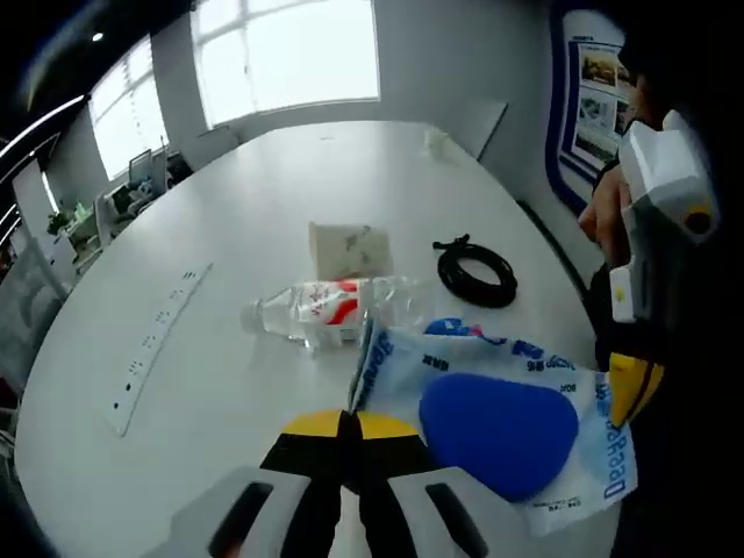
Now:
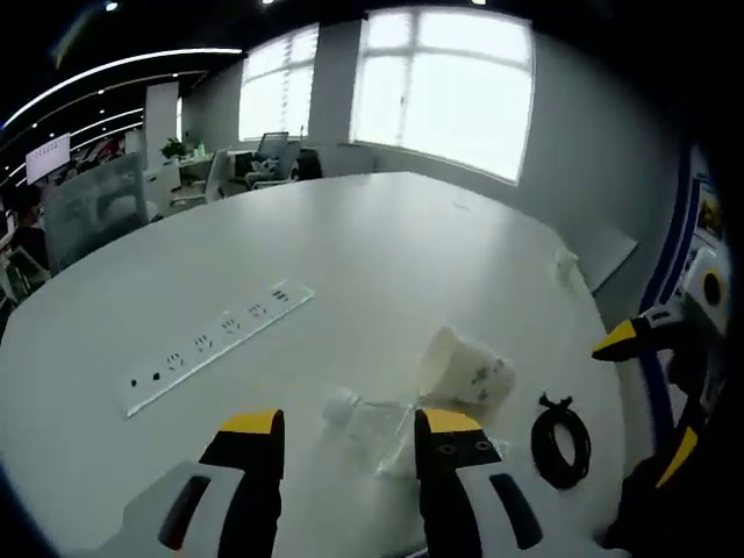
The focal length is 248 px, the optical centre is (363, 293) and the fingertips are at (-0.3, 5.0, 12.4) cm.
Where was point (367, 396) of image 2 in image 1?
[267, 296]
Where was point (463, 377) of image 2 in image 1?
[335, 248]
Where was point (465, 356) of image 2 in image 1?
[328, 233]
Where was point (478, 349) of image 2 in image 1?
[341, 225]
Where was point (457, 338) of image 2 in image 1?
[316, 224]
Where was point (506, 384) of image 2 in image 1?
[382, 242]
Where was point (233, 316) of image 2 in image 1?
[161, 309]
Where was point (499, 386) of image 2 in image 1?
[375, 245]
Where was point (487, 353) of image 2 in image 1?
[353, 225]
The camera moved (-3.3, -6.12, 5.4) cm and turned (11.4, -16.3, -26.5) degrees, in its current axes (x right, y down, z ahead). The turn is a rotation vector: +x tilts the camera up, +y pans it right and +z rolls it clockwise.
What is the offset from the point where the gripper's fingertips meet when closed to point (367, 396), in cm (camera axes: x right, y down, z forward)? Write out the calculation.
Same point in image 1: (267, 296)
Lens distortion: too large to triangulate
Depth ≈ 22.2 cm
Right of the camera ≈ 0.4 cm
Down from the camera ≈ 9.8 cm
From the fingertips = (right, down, depth) - fingertips = (0.4, 9.8, 22.2) - (-0.3, 5.0, 12.4) = (0.7, 4.8, 9.8) cm
Between the fingers? no
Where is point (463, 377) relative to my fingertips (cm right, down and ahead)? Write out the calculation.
Same point in image 1: (335, 248)
Lens distortion: too large to triangulate
Depth ≈ 19.7 cm
Right of the camera ≈ 8.8 cm
Down from the camera ≈ 7.4 cm
From the fingertips = (right, down, depth) - fingertips = (8.8, 7.4, 19.7) - (-0.3, 5.0, 12.4) = (9.1, 2.4, 7.3) cm
Between the fingers? no
